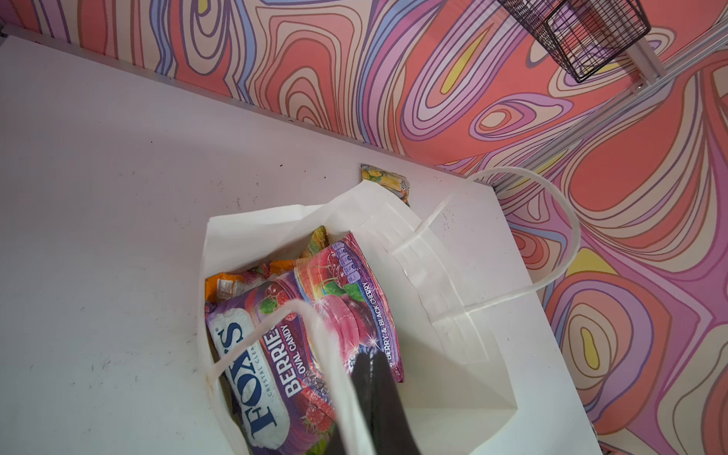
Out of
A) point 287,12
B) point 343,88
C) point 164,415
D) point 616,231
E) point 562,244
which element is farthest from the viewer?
point 562,244

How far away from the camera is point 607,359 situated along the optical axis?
25.81 inches

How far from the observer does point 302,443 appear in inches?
7.29

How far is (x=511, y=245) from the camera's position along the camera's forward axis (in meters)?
0.805

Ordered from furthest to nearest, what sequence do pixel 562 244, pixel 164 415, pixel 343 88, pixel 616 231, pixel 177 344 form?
pixel 562 244 → pixel 616 231 → pixel 343 88 → pixel 177 344 → pixel 164 415

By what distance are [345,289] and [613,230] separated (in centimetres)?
80.1

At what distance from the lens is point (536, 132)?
0.764 metres

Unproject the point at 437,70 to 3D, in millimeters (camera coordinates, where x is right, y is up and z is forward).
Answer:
(161, 321, 558)

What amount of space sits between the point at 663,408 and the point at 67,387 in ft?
3.360

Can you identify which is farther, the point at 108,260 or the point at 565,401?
the point at 565,401

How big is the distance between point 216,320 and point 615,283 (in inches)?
34.86

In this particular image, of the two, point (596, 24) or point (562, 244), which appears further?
point (562, 244)

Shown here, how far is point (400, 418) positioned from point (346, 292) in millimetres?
171

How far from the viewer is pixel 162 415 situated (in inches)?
11.17

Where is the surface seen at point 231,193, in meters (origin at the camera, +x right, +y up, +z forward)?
(-0.218, 0.053, 0.427)

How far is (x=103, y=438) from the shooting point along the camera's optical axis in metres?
0.258

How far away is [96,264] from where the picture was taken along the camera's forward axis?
30.9 centimetres

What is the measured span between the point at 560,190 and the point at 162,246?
98.7 cm

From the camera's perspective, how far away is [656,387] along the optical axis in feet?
1.902

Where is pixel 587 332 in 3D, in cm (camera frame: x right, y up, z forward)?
(60.4, -26.4, 69.6)

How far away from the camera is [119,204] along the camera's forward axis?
345 mm

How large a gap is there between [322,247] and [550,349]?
0.724m

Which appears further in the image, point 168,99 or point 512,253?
point 512,253
